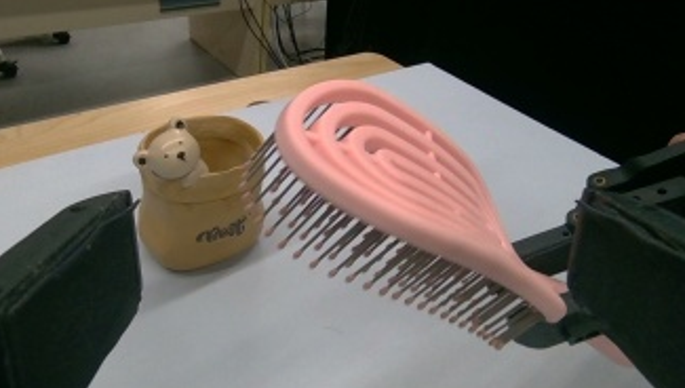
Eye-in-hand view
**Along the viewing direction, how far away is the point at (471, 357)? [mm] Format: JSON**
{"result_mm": 286}

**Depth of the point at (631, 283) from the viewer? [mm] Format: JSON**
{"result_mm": 81}

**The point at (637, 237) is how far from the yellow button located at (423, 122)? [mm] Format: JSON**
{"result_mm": null}

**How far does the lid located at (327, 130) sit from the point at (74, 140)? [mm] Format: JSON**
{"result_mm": null}

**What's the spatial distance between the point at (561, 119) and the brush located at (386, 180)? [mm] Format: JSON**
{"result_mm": 1337}

